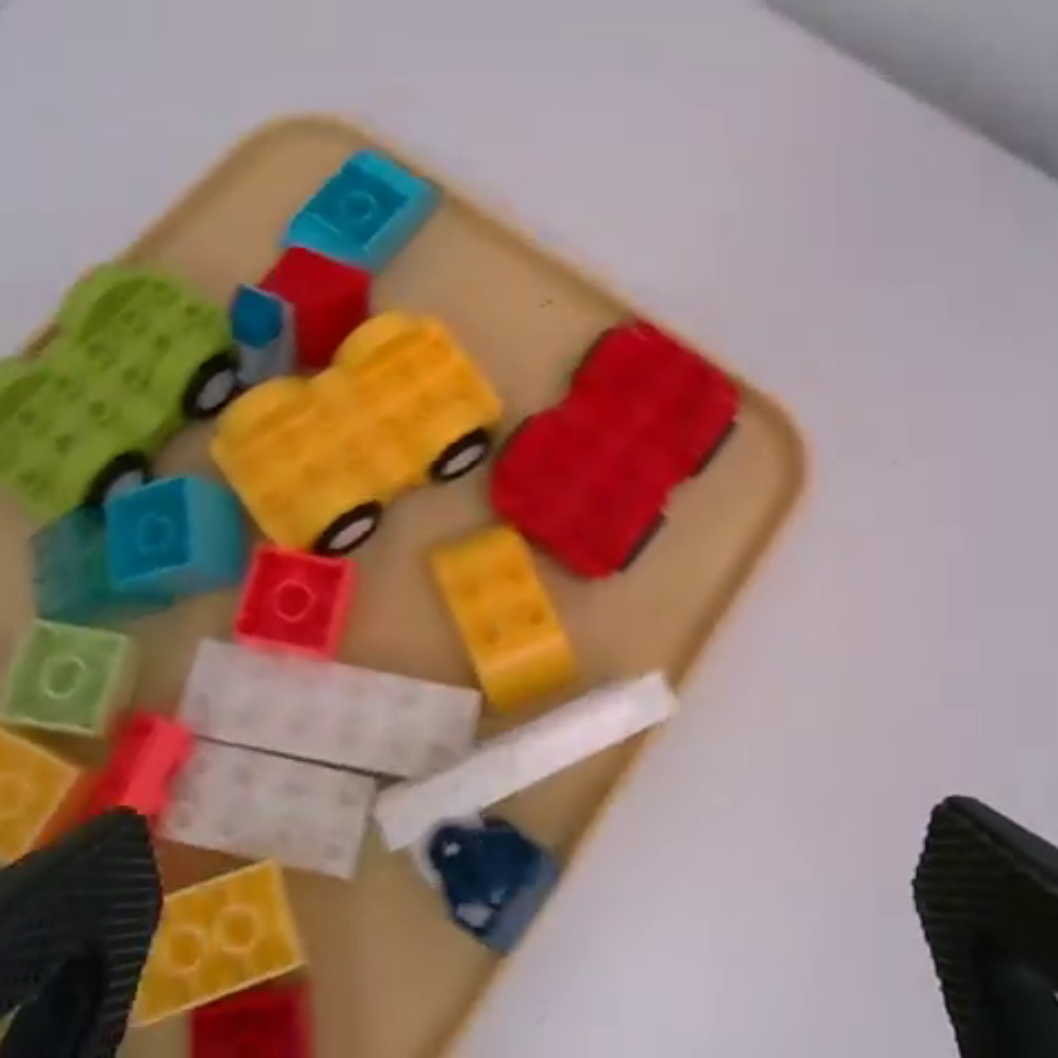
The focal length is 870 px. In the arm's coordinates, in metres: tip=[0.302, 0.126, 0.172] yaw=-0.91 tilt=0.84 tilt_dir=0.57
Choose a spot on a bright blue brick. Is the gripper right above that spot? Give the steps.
Bright blue brick: at (357, 211)
Going straight down, the gripper lands at: (482, 870)
Error right in the picture ≈ -0.055 m
Error up in the picture ≈ 0.240 m
Picture right, in the arm's axes = (cos(yaw), sin(yaw)) = (cos(-0.91), sin(-0.91)) = (0.614, -0.790)
Picture up, in the arm's axes = (-sin(yaw), cos(yaw)) = (0.790, 0.614)
Move = error right × picture right + error up × picture up = -0.055 × (0.614, -0.790) + 0.240 × (0.790, 0.614) = (0.156, 0.191) m
New position = tip + move = (0.302, 0.126) + (0.156, 0.191) = (0.458, 0.317) m
Length of the move = √(0.156² + 0.191²) = 0.247 m
Lined up (within 0.02 m)? 0.247 ≥ 0.02, so no
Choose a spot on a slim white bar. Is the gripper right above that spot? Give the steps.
Slim white bar: at (541, 758)
Going straight down, the gripper lands at: (482, 870)
Error right in the picture ≈ 0.017 m
Error up in the picture ≈ 0.033 m
Picture right, in the arm's axes = (cos(yaw), sin(yaw)) = (cos(-0.91), sin(-0.91)) = (0.614, -0.790)
Picture up, in the arm's axes = (-sin(yaw), cos(yaw)) = (0.790, 0.614)
Move = error right × picture right + error up × picture up = 0.017 × (0.614, -0.790) + 0.033 × (0.790, 0.614) = (0.037, 0.007) m
New position = tip + move = (0.302, 0.126) + (0.037, 0.007) = (0.339, 0.133) m
Length of the move = √(0.037² + 0.007²) = 0.038 m
Lined up (within 0.02 m)? 0.038 ≥ 0.02, so no
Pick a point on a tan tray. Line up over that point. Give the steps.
Tan tray: at (733, 525)
Going straight down, the gripper lands at: (482, 870)
Error right in the picture ≈ 0.094 m
Error up in the picture ≈ 0.124 m
Picture right, in the arm's axes = (cos(yaw), sin(yaw)) = (cos(-0.91), sin(-0.91)) = (0.614, -0.790)
Picture up, in the arm's axes = (-sin(yaw), cos(yaw)) = (0.790, 0.614)
Move = error right × picture right + error up × picture up = 0.094 × (0.614, -0.790) + 0.124 × (0.790, 0.614) = (0.156, 0.002) m
New position = tip + move = (0.302, 0.126) + (0.156, 0.002) = (0.458, 0.128) m
Length of the move = √(0.156² + 0.002²) = 0.156 m
Lined up before the move (within 0.02 m)? 0.156 ≥ 0.02, so no
